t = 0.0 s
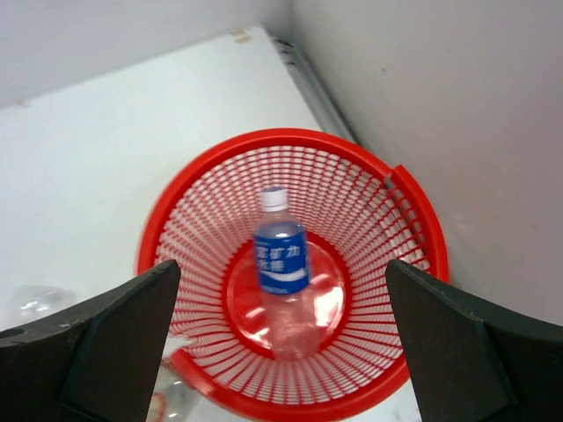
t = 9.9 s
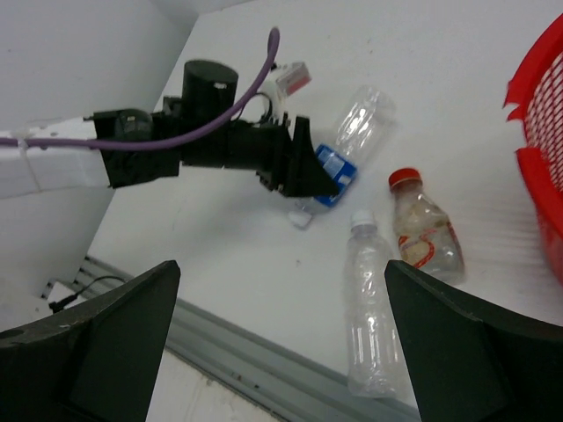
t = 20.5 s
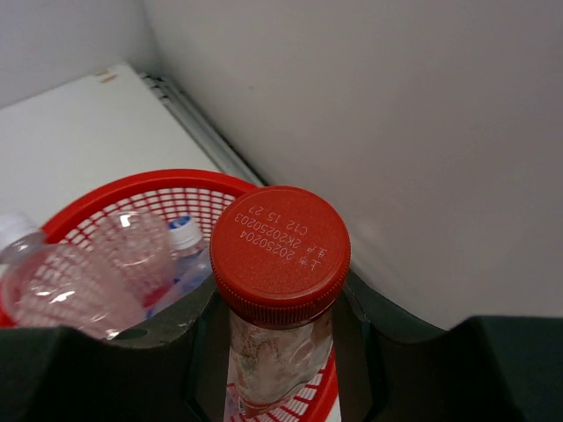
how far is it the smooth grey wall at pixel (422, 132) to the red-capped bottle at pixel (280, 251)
238 mm
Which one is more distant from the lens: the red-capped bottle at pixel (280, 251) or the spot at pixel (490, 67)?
the spot at pixel (490, 67)
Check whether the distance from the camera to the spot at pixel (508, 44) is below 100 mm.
nope
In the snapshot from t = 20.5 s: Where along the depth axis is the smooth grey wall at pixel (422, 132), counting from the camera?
287 mm
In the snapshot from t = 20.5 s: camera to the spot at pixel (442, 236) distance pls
340 mm
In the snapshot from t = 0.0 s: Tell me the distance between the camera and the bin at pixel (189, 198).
325 mm
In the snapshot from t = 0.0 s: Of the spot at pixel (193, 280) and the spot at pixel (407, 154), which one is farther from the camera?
the spot at pixel (407, 154)
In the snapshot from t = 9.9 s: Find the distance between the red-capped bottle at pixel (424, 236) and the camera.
376 mm
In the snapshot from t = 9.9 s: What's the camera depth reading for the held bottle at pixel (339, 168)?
455 mm
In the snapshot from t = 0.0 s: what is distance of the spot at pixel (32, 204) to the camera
519 mm
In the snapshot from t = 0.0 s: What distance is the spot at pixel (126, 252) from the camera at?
497 mm
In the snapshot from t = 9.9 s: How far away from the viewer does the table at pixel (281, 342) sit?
467 mm
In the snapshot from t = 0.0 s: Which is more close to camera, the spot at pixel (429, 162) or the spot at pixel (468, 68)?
the spot at pixel (468, 68)
